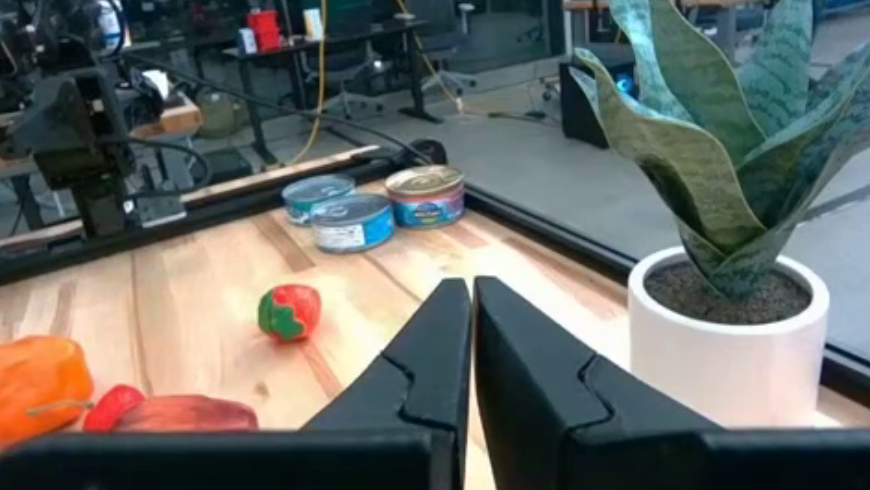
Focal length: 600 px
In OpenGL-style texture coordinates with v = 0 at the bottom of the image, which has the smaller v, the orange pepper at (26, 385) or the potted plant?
the orange pepper
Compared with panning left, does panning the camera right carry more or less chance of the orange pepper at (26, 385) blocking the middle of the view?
less
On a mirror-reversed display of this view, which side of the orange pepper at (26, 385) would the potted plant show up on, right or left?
left
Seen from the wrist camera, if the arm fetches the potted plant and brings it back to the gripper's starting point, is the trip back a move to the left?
yes
